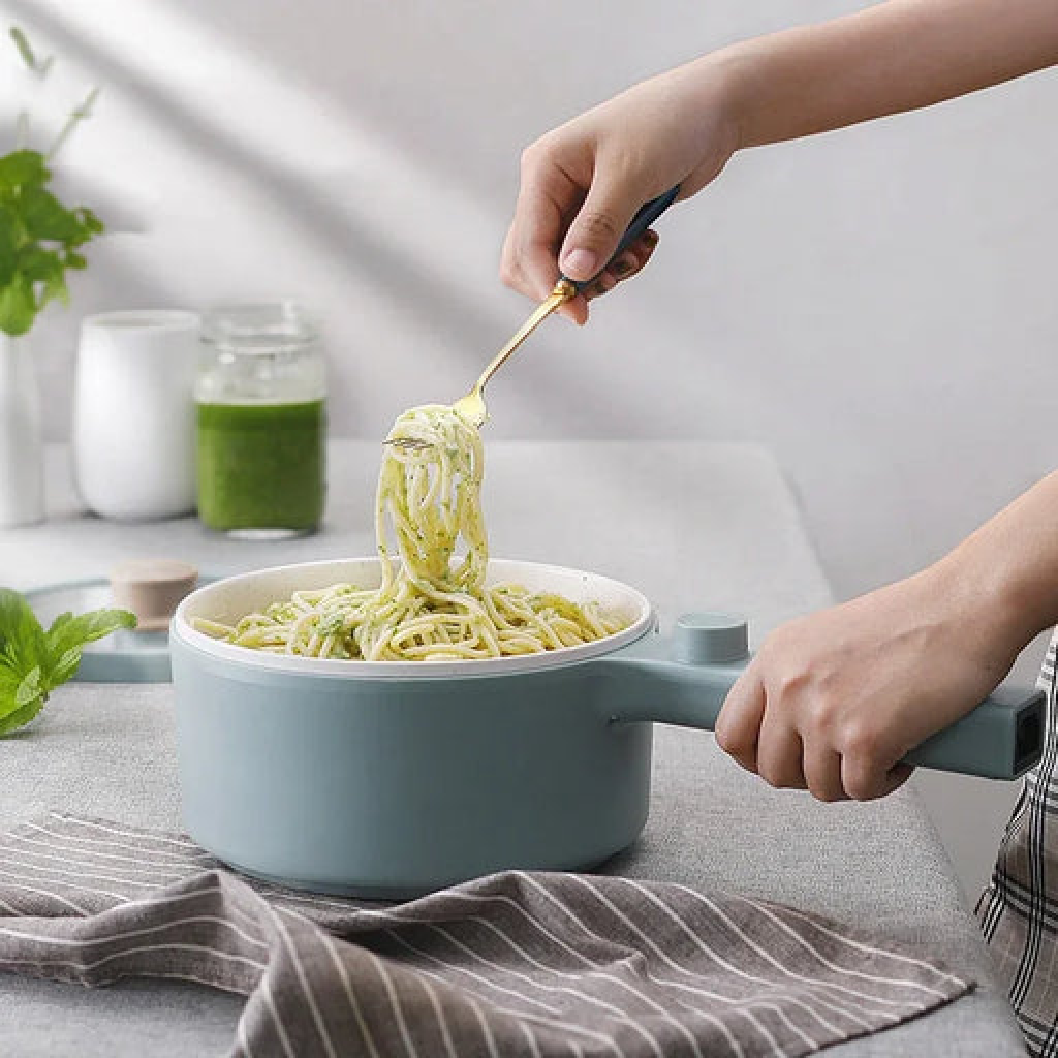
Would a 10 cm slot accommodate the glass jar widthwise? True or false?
true
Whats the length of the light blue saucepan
~31 cm
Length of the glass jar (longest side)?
~13 cm
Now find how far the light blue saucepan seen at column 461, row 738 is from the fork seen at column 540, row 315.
~24 cm
